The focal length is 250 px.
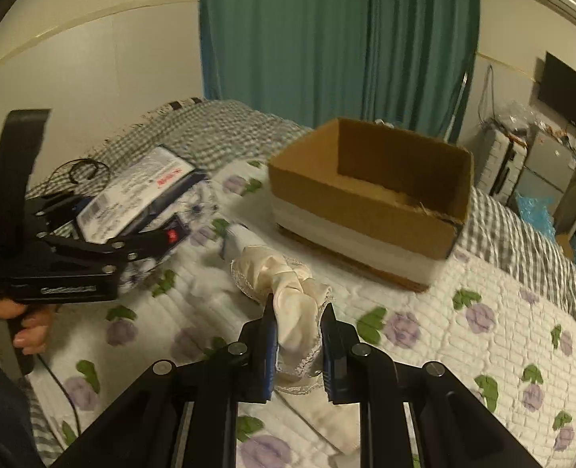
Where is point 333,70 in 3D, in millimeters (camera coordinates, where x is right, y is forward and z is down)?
(306, 1431, -1154)

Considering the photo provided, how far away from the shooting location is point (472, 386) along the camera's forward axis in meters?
0.162

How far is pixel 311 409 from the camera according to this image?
168 mm

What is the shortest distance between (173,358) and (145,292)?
0.110 meters

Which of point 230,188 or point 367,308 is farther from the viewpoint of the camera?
point 230,188

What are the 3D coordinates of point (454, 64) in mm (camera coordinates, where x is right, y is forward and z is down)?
(1286, 1251, -1351)

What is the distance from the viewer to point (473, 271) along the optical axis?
0.869 feet

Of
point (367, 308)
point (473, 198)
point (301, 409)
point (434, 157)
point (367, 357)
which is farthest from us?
point (473, 198)

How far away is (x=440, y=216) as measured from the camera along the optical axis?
0.585ft

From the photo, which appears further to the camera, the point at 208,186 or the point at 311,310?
the point at 208,186

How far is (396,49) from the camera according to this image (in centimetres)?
146.3

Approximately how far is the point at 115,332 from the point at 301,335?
0.265 m

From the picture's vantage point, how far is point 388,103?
71.54 inches

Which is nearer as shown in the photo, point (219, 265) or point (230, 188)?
point (219, 265)

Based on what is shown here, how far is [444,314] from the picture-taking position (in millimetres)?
232

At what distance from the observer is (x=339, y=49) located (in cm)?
135.5

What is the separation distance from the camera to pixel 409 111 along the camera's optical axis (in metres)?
1.747

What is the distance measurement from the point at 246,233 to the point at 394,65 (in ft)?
7.071

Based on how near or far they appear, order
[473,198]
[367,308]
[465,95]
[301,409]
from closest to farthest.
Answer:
[301,409] → [367,308] → [473,198] → [465,95]

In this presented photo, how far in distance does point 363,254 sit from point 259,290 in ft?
0.564

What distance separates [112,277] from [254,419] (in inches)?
6.27

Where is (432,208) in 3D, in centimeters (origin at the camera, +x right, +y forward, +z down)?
(23.5, 35.2, -4.2)

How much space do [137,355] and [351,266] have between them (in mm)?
272
